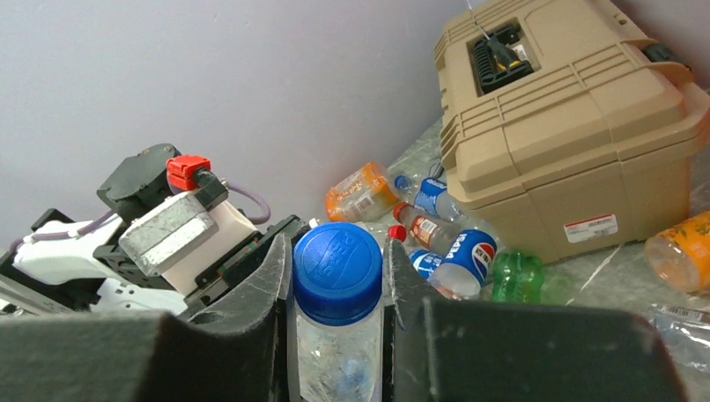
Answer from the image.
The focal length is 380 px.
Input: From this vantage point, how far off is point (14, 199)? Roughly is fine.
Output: 0.64 meters
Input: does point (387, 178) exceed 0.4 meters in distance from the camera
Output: yes
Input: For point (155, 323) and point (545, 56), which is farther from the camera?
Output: point (545, 56)
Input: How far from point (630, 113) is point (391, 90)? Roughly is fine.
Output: 0.57 meters
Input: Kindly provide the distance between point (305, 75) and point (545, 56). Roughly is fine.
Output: 0.46 meters
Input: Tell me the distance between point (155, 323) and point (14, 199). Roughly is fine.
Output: 0.81 meters
